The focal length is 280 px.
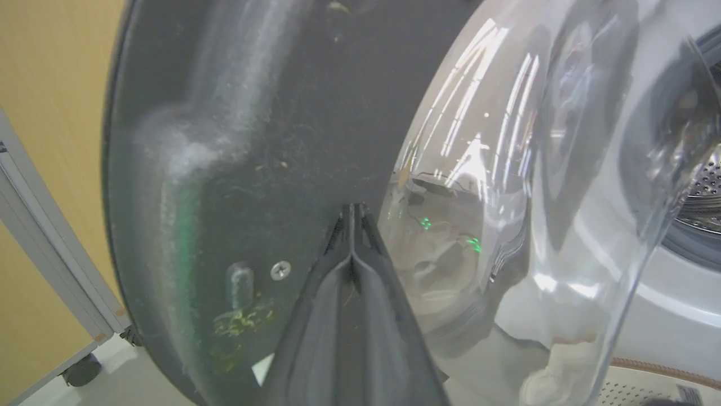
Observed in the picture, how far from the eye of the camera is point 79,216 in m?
0.36

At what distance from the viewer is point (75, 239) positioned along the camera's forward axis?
37.8 centimetres

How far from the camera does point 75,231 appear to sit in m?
0.37

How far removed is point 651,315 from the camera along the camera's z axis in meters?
0.40

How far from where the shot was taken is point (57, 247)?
1.224ft

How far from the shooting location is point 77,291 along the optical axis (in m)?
0.42

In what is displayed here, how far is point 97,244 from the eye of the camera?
393 millimetres

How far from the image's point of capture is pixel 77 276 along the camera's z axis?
0.41m

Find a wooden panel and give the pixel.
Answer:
(51, 140)

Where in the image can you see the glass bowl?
(506, 197)
